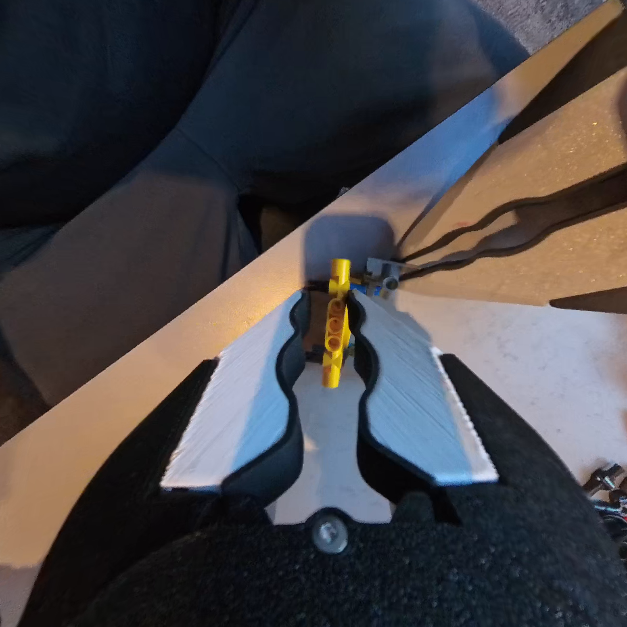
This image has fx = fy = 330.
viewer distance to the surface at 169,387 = 0.175 m
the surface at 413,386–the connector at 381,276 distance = 0.074 m
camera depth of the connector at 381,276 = 0.148 m
